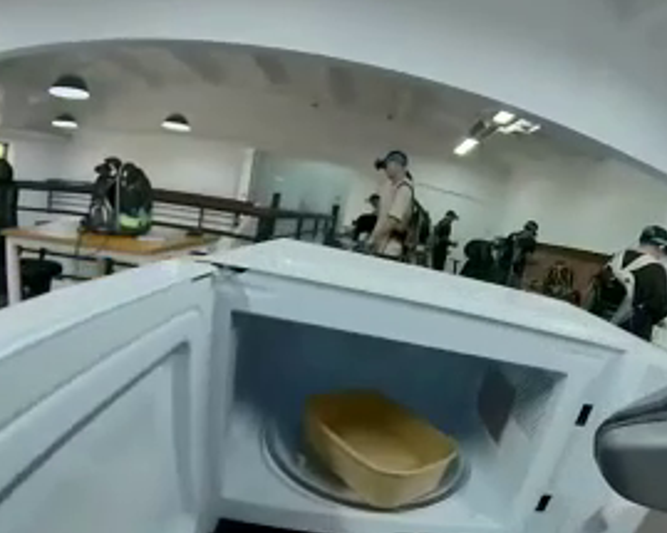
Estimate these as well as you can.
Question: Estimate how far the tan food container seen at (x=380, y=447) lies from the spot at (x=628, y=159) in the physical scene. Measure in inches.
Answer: 129.9

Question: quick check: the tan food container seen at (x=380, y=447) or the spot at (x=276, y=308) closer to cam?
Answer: spot at (x=276, y=308)

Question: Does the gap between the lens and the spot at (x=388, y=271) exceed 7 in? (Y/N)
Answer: Y

